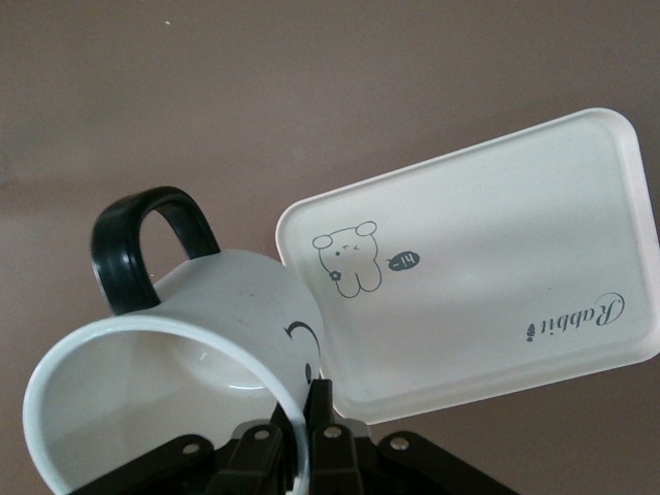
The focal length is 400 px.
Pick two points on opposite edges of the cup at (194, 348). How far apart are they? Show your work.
True size ~ 8.8 cm
Opposite edges: (68, 335), (319, 361)
Apparent size = sqrt((319 - 68)**2 + (361 - 335)**2) = 252 px
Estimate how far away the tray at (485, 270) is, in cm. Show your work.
True size ~ 22.1 cm
Opposite edges: (445, 156), (519, 388)
Apparent size = sqrt((519 - 445)**2 + (388 - 156)**2) = 244 px
Distance from the camera = focal length * true size / apparent size = 400 * 22.1 / 244 = 36.2 cm
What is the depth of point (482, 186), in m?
0.339
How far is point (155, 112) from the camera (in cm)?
35.9
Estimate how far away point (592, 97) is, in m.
0.321
